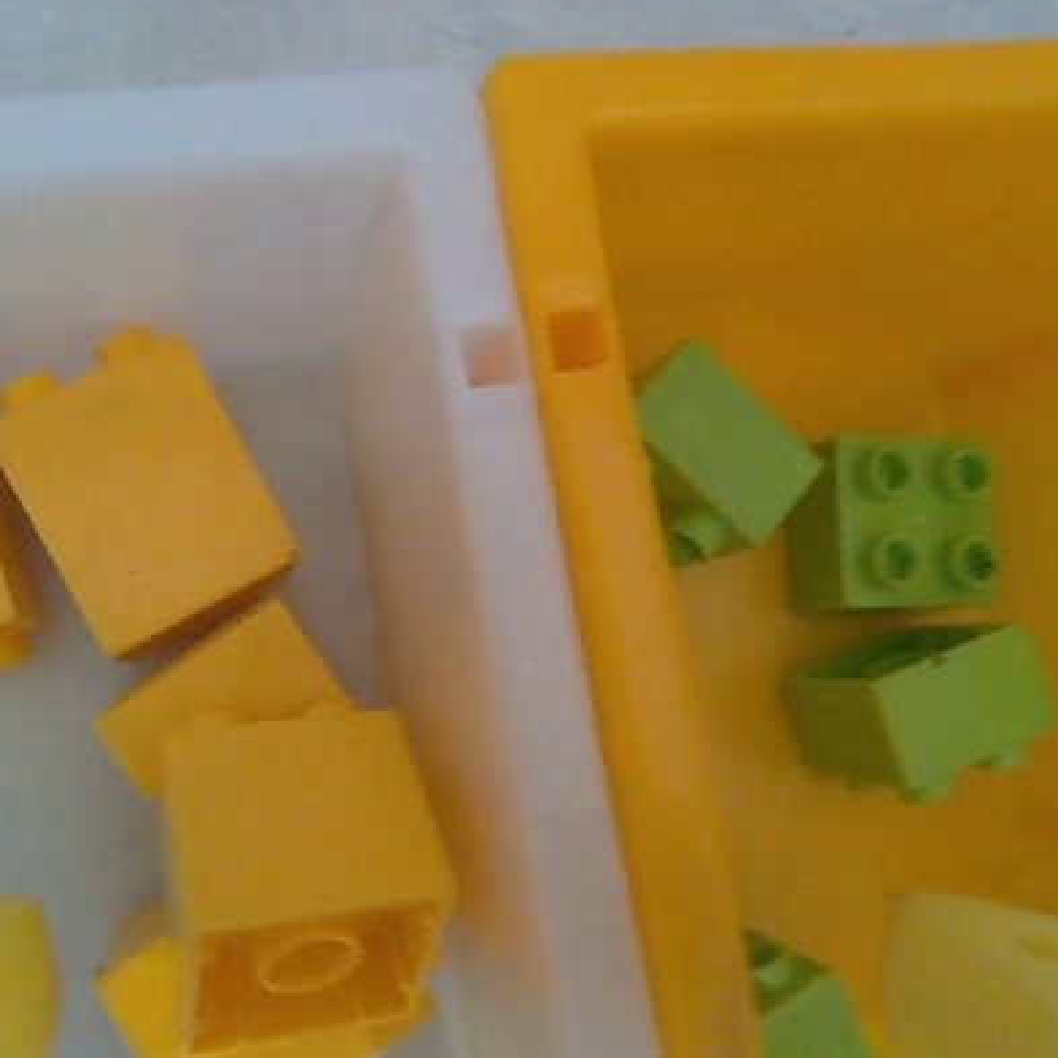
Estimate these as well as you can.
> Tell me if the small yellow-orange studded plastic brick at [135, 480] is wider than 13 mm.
yes
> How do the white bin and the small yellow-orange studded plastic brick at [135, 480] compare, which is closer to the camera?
the white bin
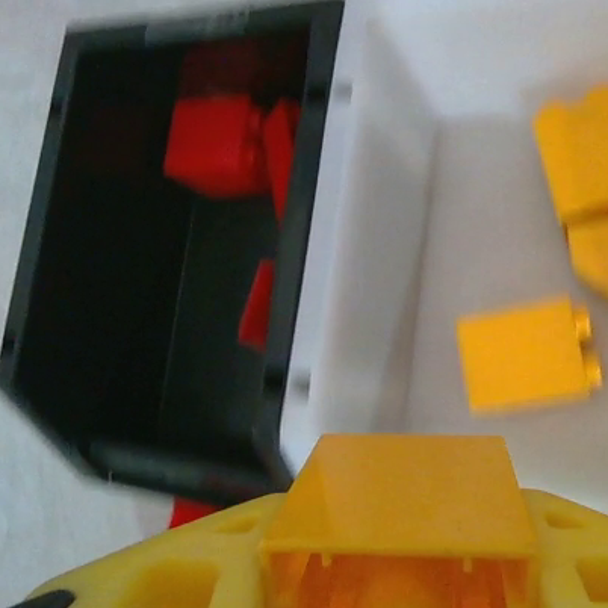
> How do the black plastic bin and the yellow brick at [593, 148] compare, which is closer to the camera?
the yellow brick
